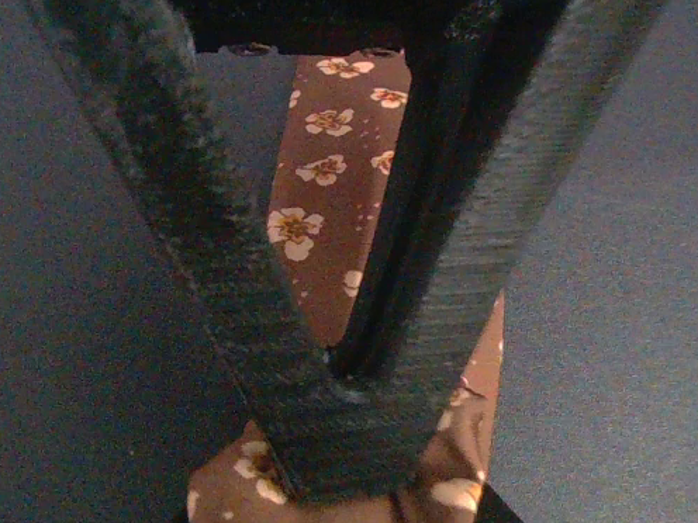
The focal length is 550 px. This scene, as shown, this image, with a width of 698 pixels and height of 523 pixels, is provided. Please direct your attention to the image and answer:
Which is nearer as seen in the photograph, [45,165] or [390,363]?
[390,363]

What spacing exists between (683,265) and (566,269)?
0.025 metres

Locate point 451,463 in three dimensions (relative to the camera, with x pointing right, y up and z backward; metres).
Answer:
(0.013, -0.025, -0.068)

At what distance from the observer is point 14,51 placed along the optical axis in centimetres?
15.5

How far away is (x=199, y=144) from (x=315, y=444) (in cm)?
3.5

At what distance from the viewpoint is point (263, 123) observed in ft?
0.461

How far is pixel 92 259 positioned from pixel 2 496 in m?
0.050

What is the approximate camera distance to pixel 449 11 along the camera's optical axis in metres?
0.065

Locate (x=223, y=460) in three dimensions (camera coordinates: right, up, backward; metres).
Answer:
(-0.017, -0.027, -0.073)

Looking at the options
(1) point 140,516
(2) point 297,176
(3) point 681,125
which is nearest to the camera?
(1) point 140,516

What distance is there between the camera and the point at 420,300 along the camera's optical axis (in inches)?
2.26

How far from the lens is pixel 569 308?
0.114 m

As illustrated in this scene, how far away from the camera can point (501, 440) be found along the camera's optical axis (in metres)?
0.100

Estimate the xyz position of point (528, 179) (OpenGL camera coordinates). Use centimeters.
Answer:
(1.7, 0.8, -5.4)

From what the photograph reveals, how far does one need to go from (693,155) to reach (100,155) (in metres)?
0.144

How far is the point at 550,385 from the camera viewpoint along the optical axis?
0.347 feet

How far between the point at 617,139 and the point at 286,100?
0.083 m

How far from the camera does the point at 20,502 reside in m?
0.096

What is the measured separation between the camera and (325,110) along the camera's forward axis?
129mm

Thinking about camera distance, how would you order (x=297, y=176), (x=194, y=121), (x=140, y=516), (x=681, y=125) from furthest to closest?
1. (x=681, y=125)
2. (x=297, y=176)
3. (x=140, y=516)
4. (x=194, y=121)

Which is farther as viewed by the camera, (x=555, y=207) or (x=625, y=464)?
(x=555, y=207)

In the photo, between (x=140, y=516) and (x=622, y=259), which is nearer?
(x=140, y=516)
